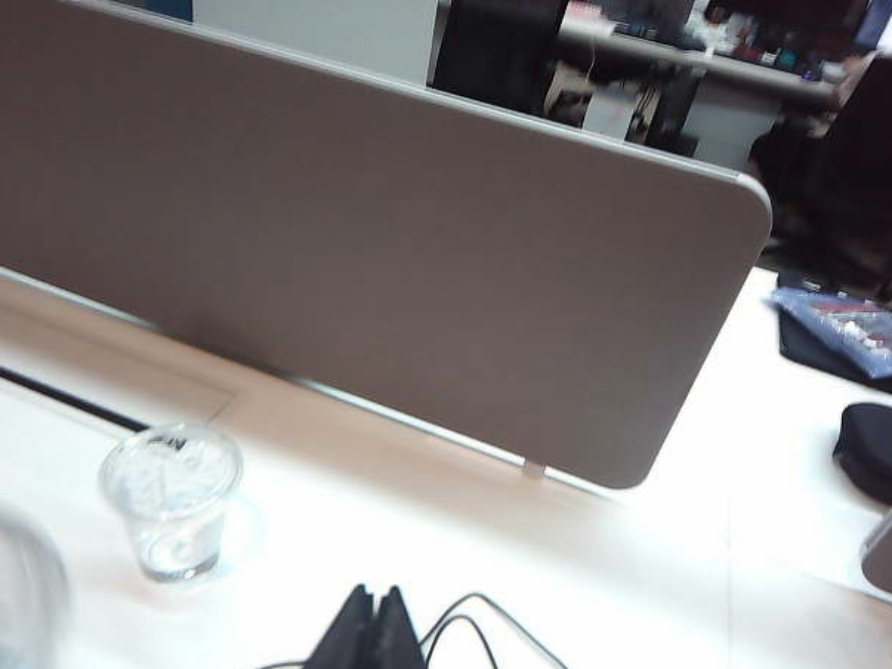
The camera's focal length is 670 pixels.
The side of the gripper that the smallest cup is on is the left.
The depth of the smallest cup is 46.4cm.
